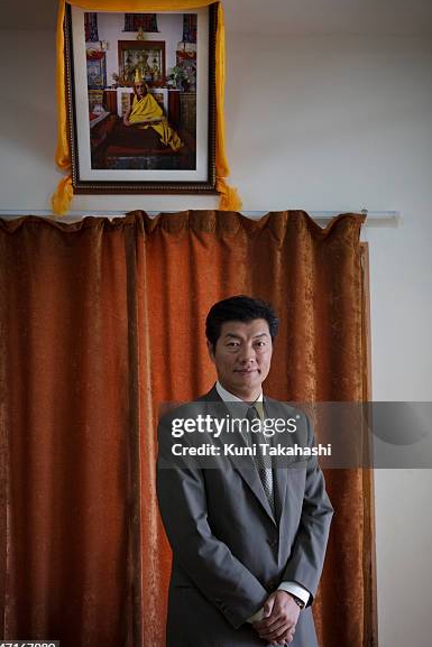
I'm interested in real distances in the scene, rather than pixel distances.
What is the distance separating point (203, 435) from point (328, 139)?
1.49 m

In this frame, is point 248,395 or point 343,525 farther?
point 343,525

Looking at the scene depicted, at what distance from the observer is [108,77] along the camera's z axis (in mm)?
2655

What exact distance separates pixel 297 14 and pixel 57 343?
1.60 m

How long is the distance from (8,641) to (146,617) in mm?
519

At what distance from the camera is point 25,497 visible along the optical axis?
262cm

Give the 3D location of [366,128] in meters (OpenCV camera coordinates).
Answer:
(0.62, -0.81, 2.85)

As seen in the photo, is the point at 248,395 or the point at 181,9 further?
the point at 181,9

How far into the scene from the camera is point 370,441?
271cm

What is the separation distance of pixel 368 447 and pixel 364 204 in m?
0.98

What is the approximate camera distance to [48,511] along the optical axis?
2606mm

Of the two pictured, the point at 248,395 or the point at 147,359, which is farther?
the point at 147,359

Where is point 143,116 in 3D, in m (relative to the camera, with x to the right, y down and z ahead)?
(-0.29, -0.81, 2.69)

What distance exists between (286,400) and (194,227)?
0.76m

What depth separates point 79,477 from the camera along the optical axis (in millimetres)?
2624

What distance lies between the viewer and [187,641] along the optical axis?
1.87 meters

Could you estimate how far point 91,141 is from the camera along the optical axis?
2701mm

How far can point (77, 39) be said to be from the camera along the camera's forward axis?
2.60 m

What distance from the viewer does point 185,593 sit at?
188 centimetres

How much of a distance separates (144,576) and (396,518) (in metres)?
1.01

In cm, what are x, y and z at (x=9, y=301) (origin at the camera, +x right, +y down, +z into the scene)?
(-80, -9, 268)
